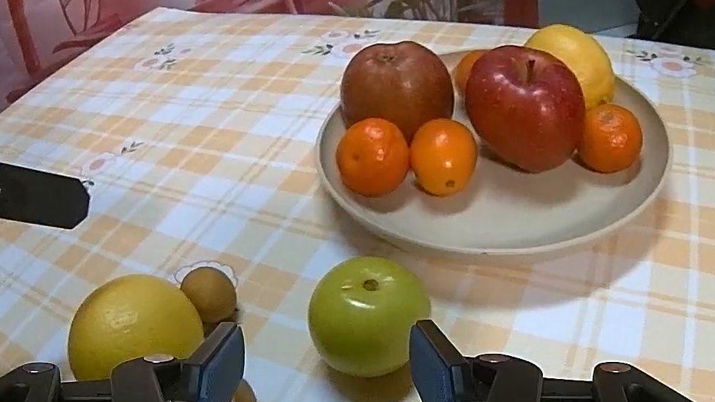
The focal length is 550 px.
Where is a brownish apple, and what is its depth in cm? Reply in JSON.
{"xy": [394, 89], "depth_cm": 29.1}
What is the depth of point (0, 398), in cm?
7.4
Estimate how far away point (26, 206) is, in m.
0.168
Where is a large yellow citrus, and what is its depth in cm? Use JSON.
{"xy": [136, 326], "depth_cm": 19.7}
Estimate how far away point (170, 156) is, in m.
0.381
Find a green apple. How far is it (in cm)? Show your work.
Location: (368, 316)
Opposite edges: (340, 372), (390, 261)
Size in the image = √((390 − 340)² + (372 − 261)²) = 122 px
Real size ≈ 4.6 cm
Distance = focal length × real size / size in the image = 550 × 4.6 / 122 = 20.7 cm
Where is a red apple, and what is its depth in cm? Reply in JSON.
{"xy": [525, 107], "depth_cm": 25.2}
